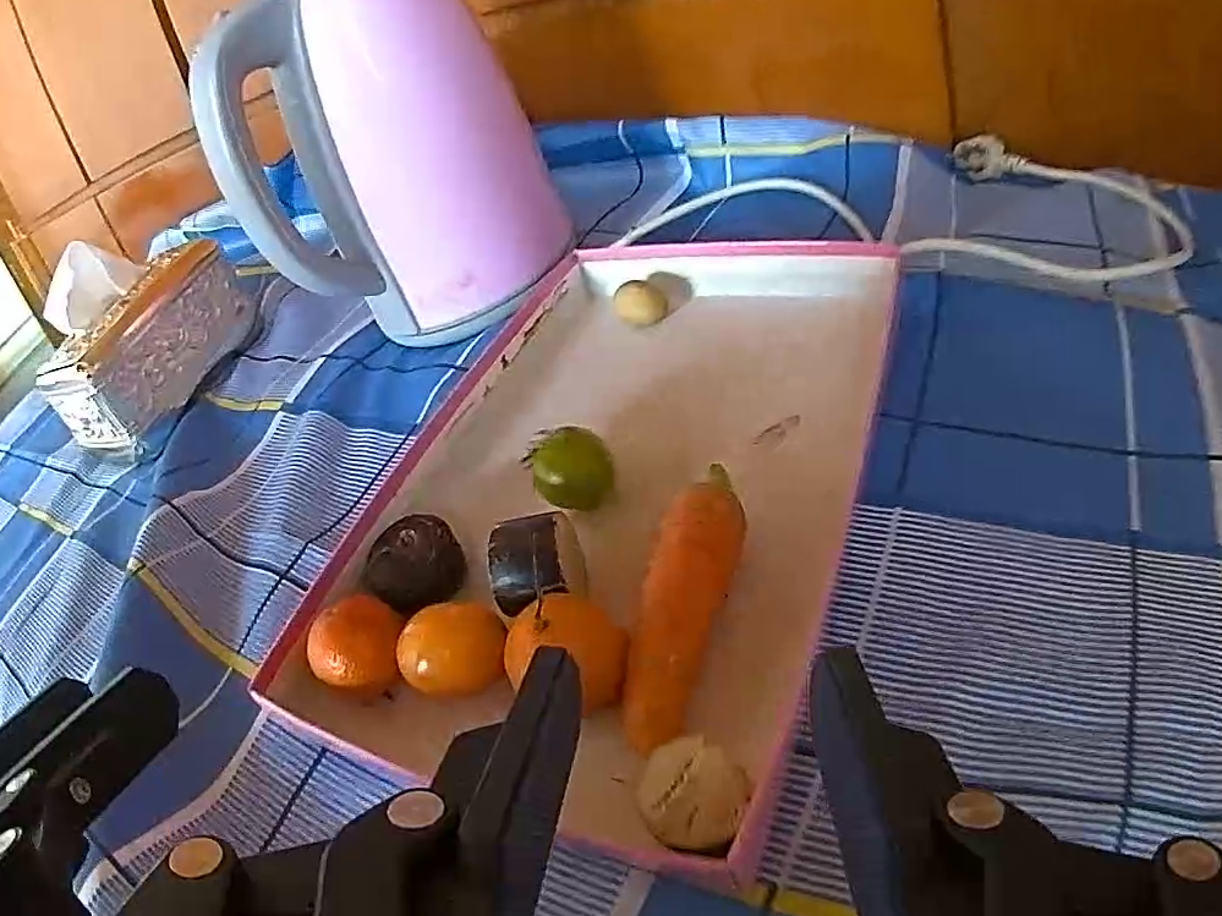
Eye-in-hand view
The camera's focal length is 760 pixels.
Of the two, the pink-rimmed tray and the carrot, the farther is the pink-rimmed tray.
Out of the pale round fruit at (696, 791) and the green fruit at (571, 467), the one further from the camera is the green fruit.
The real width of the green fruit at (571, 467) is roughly 3.3 cm.
